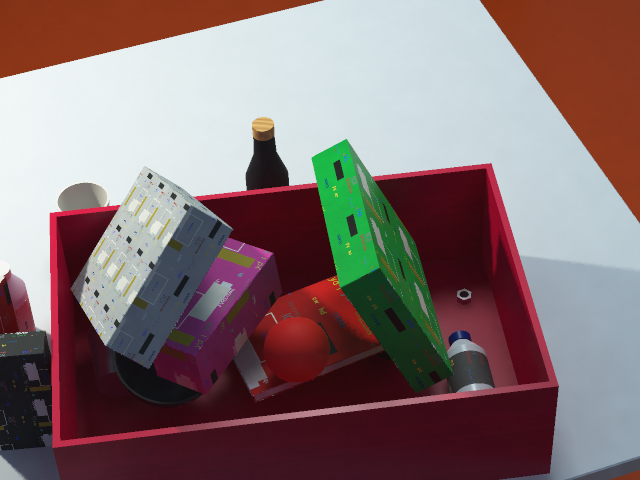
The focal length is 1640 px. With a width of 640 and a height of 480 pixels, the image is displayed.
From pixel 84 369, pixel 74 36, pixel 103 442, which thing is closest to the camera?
pixel 103 442

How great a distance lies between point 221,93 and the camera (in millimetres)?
2617

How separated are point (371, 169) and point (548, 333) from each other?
413 millimetres

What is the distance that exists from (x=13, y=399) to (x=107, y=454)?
19.0 cm

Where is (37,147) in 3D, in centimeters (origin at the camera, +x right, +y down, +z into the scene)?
(-43.9, -14.4, 254.0)

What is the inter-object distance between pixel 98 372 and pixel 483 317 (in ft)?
1.74

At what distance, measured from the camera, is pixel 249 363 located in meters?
2.13

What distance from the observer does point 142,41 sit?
4.26 m

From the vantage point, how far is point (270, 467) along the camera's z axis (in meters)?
1.98

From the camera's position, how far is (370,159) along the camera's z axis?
2493mm

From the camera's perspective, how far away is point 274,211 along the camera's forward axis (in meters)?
2.23

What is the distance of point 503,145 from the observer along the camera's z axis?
2.50 m

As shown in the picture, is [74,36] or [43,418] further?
[74,36]

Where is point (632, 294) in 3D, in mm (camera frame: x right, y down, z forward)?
(435, 76, 2275)

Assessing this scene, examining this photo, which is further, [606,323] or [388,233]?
[606,323]

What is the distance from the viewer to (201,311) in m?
2.04

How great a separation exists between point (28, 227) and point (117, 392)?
38.0 cm
